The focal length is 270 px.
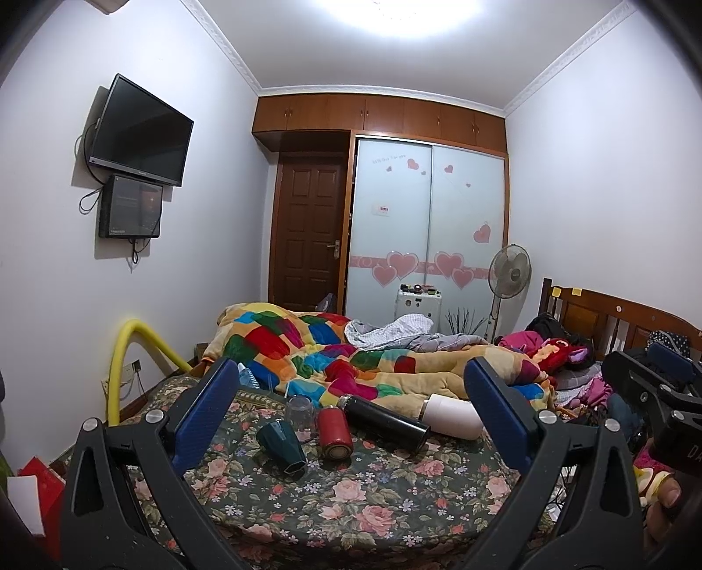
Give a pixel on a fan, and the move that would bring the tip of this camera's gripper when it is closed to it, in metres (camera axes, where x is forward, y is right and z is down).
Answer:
[509,272], offset (1.662, 1.197, -0.112)

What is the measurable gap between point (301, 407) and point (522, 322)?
2088mm

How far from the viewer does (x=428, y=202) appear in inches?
90.52

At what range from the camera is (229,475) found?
350mm

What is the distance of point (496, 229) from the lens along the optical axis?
7.458 feet

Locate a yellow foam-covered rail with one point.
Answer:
(116, 361)

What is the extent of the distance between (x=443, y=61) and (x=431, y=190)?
47.27 inches

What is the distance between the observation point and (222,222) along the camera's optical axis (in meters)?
2.055

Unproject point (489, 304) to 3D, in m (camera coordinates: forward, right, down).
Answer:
(2.341, 1.320, 0.208)

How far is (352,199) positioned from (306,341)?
5.114 ft

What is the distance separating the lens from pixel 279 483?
0.355m

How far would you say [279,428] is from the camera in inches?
16.56

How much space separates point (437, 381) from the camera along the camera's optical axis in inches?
33.25

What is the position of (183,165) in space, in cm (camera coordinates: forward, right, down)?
(127.6, -100.6, -70.2)

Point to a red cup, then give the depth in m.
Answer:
(334, 432), 0.441 m

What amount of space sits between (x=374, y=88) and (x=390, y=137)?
0.560 metres

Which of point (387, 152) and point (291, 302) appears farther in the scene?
point (291, 302)

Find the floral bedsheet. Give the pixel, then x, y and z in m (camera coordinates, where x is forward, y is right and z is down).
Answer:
(351, 496), at (0.342, 0.001, 0.352)

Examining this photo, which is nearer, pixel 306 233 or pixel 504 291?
pixel 504 291

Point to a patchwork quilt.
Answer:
[351,355]

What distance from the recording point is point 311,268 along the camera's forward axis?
119.74 inches

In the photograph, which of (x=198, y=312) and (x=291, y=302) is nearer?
(x=198, y=312)

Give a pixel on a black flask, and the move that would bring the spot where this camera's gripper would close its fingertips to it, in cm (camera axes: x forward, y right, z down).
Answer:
[383, 421], offset (35.4, 6.4, 24.2)
